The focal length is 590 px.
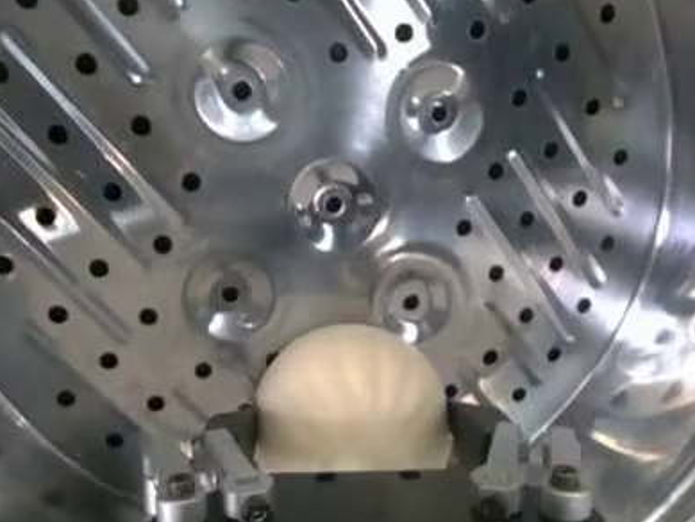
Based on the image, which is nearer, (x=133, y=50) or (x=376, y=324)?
(x=133, y=50)

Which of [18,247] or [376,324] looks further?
[376,324]

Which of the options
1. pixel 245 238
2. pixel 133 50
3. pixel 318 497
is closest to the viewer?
pixel 318 497

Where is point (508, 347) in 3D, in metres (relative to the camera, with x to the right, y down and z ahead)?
(0.071, 0.038, 0.258)

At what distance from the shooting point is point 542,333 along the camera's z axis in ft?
0.851

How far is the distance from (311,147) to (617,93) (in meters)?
0.123

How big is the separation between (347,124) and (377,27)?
0.114 ft

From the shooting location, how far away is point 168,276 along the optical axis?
218 mm

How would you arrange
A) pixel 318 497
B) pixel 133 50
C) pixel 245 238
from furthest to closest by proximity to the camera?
1. pixel 245 238
2. pixel 133 50
3. pixel 318 497

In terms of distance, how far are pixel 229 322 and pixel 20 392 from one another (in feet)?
0.260

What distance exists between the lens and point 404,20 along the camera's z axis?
8.42 inches

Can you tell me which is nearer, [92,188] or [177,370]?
[92,188]

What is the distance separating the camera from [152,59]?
0.198 metres

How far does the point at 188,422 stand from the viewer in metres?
0.238

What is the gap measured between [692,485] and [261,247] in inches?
6.59

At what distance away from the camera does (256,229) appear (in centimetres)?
22.1

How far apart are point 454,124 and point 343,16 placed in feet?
0.186

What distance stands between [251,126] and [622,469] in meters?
0.184

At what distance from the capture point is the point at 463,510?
15.0 cm

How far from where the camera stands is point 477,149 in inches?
9.15

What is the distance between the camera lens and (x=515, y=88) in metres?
0.229

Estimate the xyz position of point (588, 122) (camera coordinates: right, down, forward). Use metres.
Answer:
(0.096, -0.055, 0.238)

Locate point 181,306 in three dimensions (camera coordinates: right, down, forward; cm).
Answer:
(-6.3, 1.7, 22.2)
